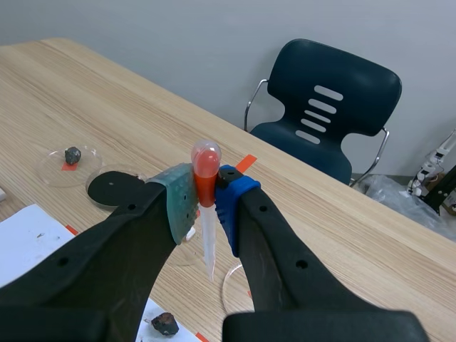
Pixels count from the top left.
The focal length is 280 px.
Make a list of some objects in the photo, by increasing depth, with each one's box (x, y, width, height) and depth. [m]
1. dark rock: [151, 312, 28, 24], 0.282 m
2. white paper sheet: [0, 204, 200, 138], 0.343 m
3. clear petri dish: [222, 262, 32, 52], 0.346 m
4. clear petri dish: [167, 219, 37, 47], 0.374 m
5. clear petri dish: [86, 164, 62, 47], 0.418 m
6. black round disc: [87, 171, 58, 35], 0.424 m
7. clear petri dish: [36, 145, 67, 42], 0.431 m
8. dark rock: [65, 147, 16, 18], 0.444 m
9. dark green chair: [244, 39, 158, 147], 1.029 m
10. clear plastic bag: [363, 175, 93, 67], 1.537 m

